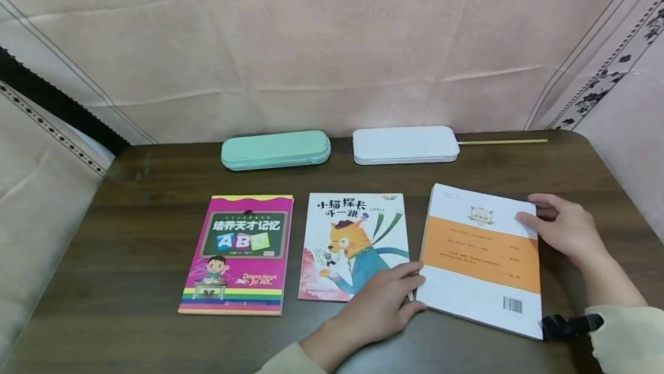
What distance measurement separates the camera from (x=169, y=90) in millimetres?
565

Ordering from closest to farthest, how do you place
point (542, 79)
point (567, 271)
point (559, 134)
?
point (567, 271) → point (542, 79) → point (559, 134)

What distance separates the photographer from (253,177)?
660mm

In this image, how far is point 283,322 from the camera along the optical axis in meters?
0.500

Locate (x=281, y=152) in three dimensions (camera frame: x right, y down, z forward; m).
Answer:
(-0.102, -0.076, 0.649)

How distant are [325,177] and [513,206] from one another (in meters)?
0.338

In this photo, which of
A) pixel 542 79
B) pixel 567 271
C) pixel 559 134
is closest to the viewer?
pixel 567 271

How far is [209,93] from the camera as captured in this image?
0.581 m

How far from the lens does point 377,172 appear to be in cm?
65.3

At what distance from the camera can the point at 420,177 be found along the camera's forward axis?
2.107ft

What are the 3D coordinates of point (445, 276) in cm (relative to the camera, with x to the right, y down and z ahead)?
(17.1, 14.8, 52.1)

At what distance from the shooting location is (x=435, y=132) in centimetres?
68.1

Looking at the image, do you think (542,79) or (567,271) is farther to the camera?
(542,79)

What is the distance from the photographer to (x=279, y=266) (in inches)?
21.34

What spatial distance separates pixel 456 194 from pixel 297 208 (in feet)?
0.945

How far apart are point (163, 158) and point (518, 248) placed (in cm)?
70.7

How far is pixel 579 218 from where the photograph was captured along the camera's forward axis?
0.492 m

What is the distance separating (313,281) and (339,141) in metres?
0.324

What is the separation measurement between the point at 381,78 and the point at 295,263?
1.226 ft

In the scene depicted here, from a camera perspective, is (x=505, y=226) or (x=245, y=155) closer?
(x=505, y=226)

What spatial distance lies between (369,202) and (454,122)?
10.49 inches

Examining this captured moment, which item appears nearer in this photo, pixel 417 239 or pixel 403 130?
pixel 417 239

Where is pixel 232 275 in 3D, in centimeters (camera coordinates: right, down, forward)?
(-15.9, 15.5, 53.2)
